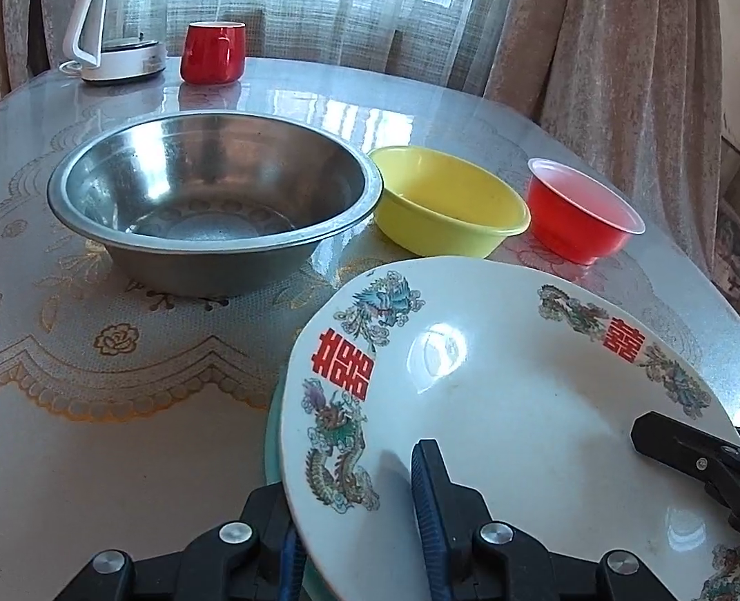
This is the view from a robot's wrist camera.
The spot at pixel (9, 402) lies at roughly 125 mm from the camera.
How much farther the spot at pixel (680, 387) is than the spot at pixel (48, 439) from the camera: 41 mm.
Measured in 3D, the distance from the spot at pixel (48, 439) to the spot at pixel (680, 387) is 277 mm.
Comparing how far the spot at pixel (219, 62) and the spot at pixel (464, 599) are from the camera, the nearer is the spot at pixel (464, 599).
Measured from the camera, the spot at pixel (375, 584) is 75 mm away.
